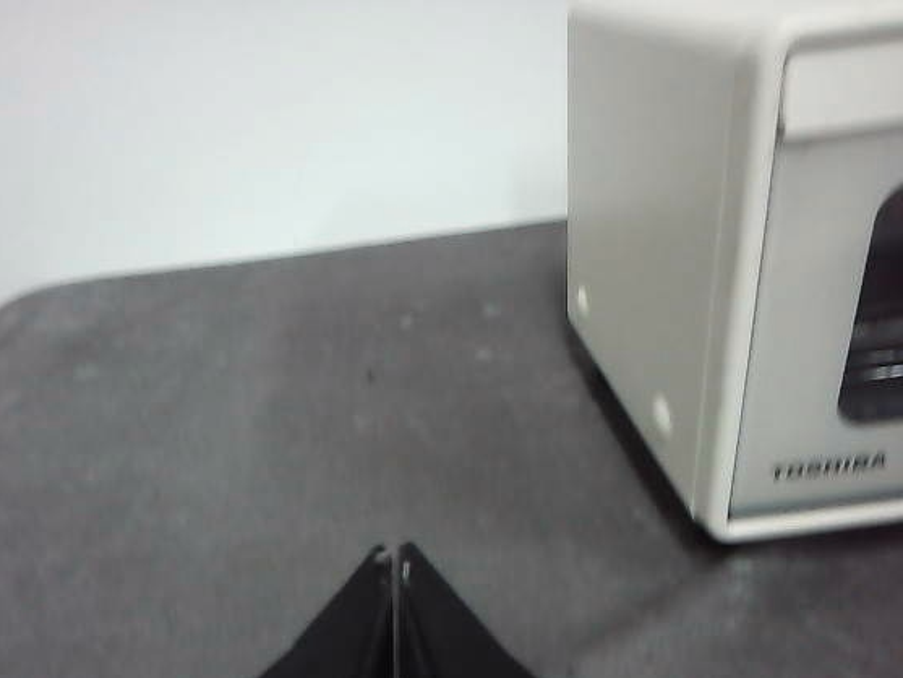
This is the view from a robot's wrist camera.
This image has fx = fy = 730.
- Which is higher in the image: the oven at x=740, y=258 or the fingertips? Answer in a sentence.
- The oven at x=740, y=258 is higher in the image.
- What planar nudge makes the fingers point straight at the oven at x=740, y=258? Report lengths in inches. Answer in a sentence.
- The gripper is lined up with the oven at x=740, y=258 once it moves 4.0 inches to the right and 1.2 inches up.
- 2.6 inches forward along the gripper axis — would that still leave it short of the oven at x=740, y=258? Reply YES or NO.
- YES.
